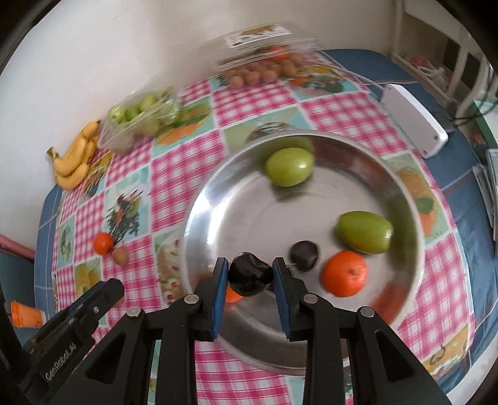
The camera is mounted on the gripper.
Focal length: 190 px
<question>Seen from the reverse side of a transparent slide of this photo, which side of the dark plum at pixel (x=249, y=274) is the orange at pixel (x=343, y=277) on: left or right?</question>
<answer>left</answer>
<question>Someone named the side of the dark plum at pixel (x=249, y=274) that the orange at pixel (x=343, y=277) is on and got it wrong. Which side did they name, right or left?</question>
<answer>left</answer>
